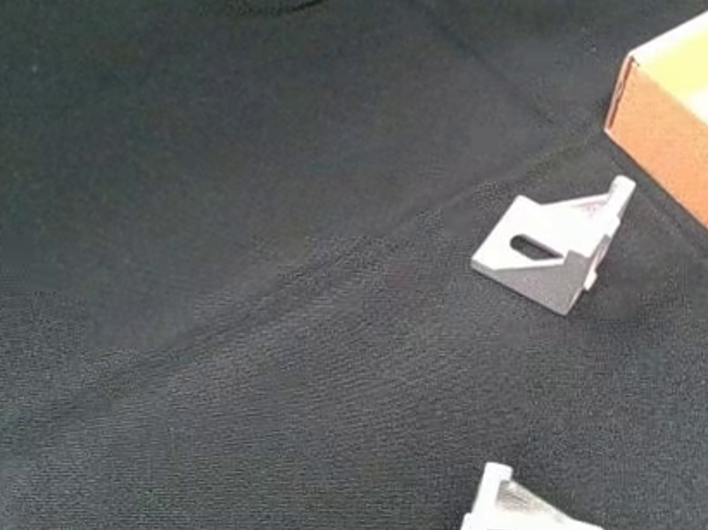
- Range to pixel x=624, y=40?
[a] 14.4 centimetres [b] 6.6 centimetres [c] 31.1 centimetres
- c
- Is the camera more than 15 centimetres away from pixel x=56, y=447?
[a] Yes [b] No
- a
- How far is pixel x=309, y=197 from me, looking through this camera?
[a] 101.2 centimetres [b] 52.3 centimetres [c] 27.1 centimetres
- c
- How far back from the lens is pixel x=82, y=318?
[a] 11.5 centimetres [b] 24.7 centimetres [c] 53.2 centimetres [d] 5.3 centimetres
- b
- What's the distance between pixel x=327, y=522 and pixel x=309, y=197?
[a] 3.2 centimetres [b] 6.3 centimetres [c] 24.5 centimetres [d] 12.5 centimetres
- d
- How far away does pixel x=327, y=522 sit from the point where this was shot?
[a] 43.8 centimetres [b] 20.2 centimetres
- b
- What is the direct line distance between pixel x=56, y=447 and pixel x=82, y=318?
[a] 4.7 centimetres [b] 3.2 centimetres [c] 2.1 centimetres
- a
